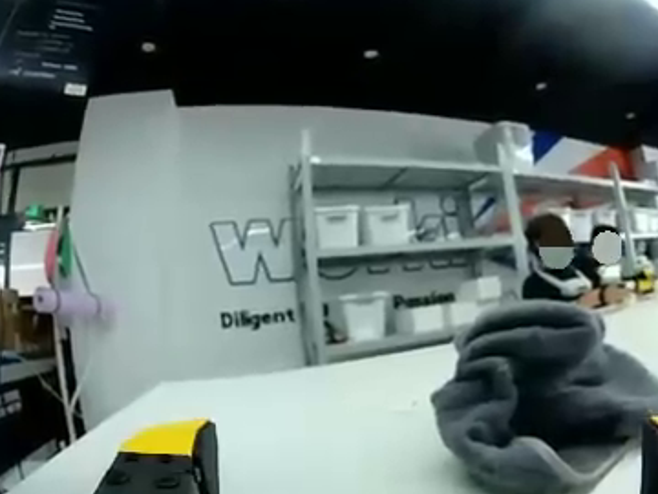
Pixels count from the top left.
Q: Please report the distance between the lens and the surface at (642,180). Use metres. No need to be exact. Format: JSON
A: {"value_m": 3.6}
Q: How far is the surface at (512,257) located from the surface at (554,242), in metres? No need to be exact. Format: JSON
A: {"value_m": 1.6}
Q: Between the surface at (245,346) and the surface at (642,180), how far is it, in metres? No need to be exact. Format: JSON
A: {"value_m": 4.8}
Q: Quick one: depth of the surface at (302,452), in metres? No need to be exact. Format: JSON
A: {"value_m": 0.4}
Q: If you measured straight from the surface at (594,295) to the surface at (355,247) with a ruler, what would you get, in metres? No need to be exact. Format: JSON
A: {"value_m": 1.4}
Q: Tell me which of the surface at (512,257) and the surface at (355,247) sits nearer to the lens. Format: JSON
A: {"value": "surface at (355,247)"}
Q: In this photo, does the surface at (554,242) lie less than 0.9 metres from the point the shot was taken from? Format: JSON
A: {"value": false}
